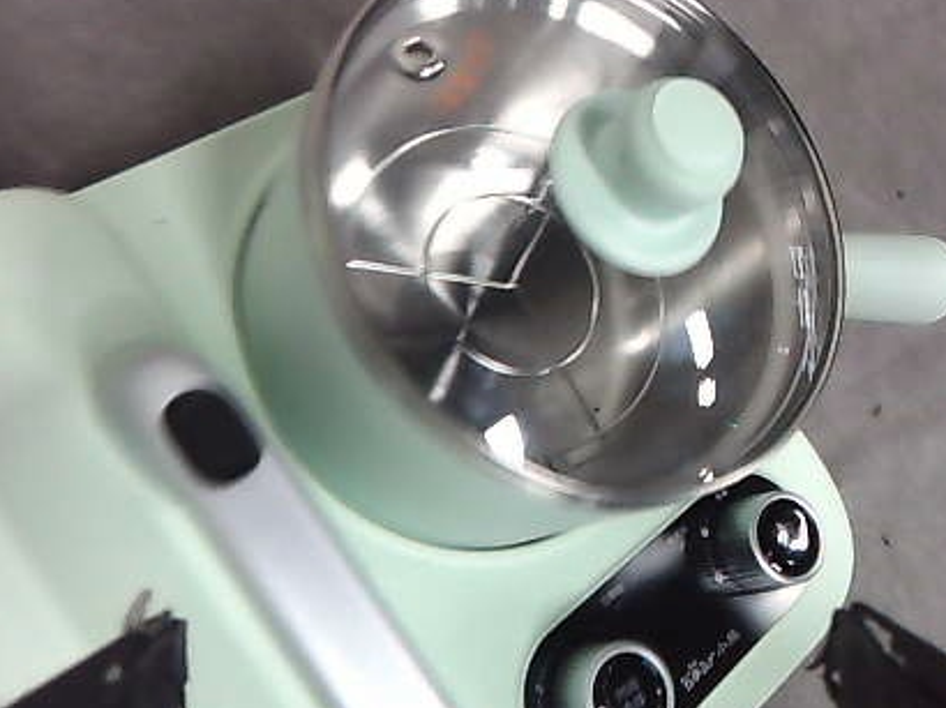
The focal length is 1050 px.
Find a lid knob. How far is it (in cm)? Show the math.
Pixel: (644, 160)
Opposite edges: (607, 260), (675, 78)
Span in the image = √((675 − 607)² + (260 − 78)²) = 194 px
True span ≈ 4.5 cm
Distance from the camera = focal length × true span ÷ span in the image = 1050 × 4.5 ÷ 194 = 24.4 cm
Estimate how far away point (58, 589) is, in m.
0.250
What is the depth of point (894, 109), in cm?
56.7
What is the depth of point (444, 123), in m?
0.299
